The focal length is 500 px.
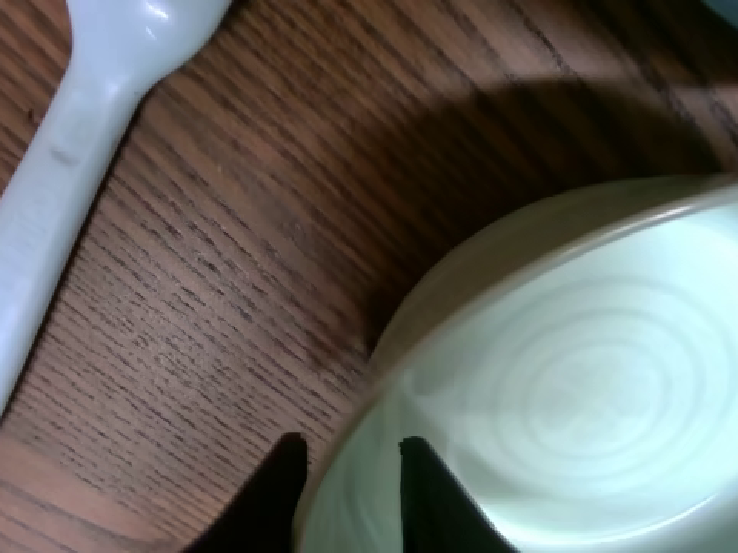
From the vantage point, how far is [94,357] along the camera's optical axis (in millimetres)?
108

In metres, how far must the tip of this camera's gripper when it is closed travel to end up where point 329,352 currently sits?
0.022

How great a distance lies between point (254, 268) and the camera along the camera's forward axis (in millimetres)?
100

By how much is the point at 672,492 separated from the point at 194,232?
0.121 metres

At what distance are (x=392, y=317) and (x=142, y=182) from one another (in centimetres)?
5.6

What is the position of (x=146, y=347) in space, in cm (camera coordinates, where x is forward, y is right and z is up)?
(10.7, -4.8, -1.6)

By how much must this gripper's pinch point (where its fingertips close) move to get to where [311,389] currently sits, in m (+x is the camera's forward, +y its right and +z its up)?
(0.016, -0.010, 0.009)

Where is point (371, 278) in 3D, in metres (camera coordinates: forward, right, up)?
(0.100, 0.000, 0.000)

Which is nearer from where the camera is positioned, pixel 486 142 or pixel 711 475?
pixel 486 142

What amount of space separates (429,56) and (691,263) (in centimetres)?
6.1

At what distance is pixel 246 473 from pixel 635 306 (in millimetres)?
95

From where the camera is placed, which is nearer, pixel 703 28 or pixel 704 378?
pixel 703 28

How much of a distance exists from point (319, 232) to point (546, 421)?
63 millimetres

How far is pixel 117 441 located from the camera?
0.117 meters

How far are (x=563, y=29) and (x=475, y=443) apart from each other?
0.081 metres

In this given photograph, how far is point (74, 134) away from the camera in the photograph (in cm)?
8.6

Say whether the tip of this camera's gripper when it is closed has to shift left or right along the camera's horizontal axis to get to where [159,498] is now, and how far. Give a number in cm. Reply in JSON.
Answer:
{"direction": "left", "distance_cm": 5.0}

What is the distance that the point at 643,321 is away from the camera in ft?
0.322

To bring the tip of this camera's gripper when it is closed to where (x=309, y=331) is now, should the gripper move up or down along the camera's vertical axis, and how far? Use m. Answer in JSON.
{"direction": "up", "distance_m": 0.023}

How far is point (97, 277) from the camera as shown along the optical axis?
0.101 m

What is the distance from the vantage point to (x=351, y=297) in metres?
0.102

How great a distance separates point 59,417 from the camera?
0.375 feet

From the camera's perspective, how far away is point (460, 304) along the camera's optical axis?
0.091 meters

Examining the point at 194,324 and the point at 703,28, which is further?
the point at 194,324

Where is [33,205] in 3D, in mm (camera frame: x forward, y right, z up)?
(90, -62, 13)
